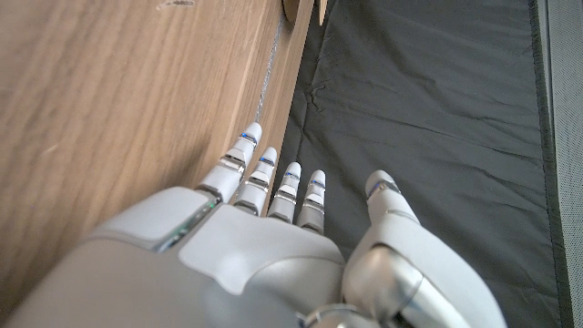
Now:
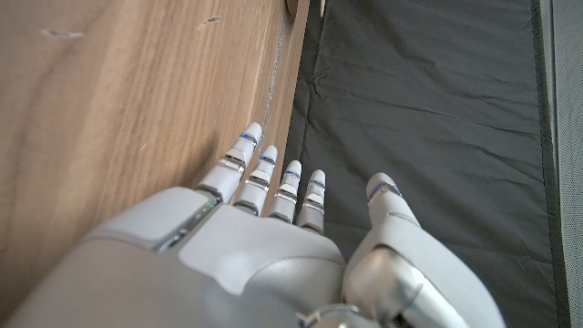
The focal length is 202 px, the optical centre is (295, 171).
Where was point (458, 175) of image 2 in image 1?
[458, 197]
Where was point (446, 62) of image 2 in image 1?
[447, 81]
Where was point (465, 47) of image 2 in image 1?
[466, 68]
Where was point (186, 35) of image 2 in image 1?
[137, 13]
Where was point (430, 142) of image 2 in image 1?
[429, 161]
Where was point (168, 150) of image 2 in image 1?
[100, 155]
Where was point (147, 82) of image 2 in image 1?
[61, 61]
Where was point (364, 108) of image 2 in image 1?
[362, 123]
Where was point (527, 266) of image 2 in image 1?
[531, 299]
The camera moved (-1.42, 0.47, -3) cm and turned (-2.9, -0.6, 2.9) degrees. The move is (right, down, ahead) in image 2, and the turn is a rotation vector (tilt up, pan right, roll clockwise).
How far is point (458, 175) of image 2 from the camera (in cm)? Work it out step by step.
In image 1: (458, 197)
Lens distortion: small
Without the rotation = (458, 197) rotated by (2.9, 0.6, -2.9) degrees = (462, 178)
Disparity in x = 462 - 458 = 4 px, too small to triangulate
Estimated depth: about 60.2 cm
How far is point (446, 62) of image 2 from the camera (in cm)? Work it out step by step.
In image 1: (447, 81)
Lens distortion: small, but non-square pixels can throw off triangulation
Estimated depth: about 66.7 cm
